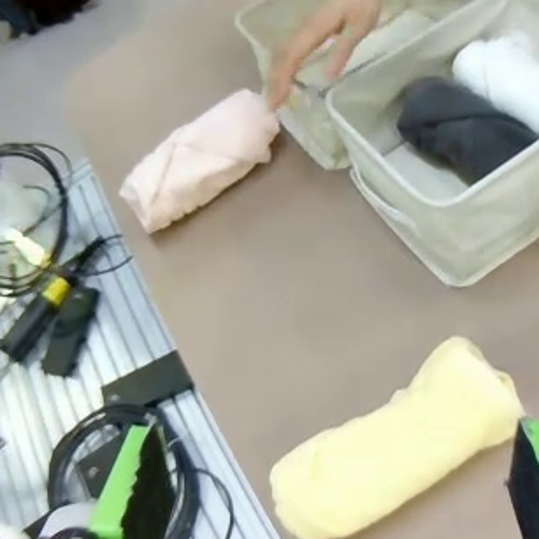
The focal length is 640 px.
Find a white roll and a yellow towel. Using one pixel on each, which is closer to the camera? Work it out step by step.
White roll: at (504, 69), depth: about 69.8 cm
Yellow towel: at (339, 481), depth: about 50.0 cm
Compare the depths: 50.0 < 69.8
Closer to the camera: yellow towel
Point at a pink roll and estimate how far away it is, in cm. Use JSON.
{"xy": [211, 151], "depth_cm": 76.3}
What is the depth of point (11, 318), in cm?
96.7
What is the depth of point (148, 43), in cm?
106.9
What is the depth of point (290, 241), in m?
0.740
